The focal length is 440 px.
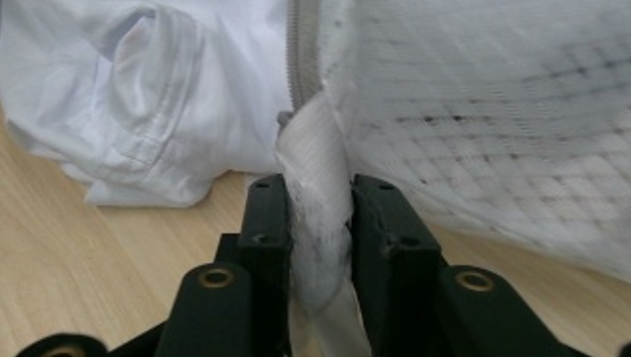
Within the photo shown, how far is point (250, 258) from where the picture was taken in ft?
0.24

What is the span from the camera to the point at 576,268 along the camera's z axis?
15.8 centimetres

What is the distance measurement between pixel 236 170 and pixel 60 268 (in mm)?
76

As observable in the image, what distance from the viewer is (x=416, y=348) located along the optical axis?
74 mm

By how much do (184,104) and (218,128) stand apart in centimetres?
1.5

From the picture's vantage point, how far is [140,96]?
149 millimetres

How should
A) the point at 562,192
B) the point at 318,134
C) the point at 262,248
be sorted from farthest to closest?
the point at 562,192
the point at 318,134
the point at 262,248

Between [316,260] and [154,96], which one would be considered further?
[154,96]

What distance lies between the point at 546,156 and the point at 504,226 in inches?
1.00

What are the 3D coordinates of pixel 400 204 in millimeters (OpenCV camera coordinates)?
(17, 5, 88)

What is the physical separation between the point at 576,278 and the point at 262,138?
0.12 meters

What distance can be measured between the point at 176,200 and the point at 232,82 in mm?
50

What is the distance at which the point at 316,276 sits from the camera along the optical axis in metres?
0.09

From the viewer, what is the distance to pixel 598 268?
6.03 inches

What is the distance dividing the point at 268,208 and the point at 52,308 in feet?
0.37

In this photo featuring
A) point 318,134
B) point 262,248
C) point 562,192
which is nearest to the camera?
point 262,248

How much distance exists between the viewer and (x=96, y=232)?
0.16m

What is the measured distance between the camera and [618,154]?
0.14 metres

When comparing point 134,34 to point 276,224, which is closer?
point 276,224

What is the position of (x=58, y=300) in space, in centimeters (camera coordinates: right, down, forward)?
(-9.3, 4.4, 14.8)

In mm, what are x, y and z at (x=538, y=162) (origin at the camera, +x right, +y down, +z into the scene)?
(69, -5, 143)

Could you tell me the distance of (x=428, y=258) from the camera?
72 mm

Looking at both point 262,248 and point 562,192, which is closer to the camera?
point 262,248
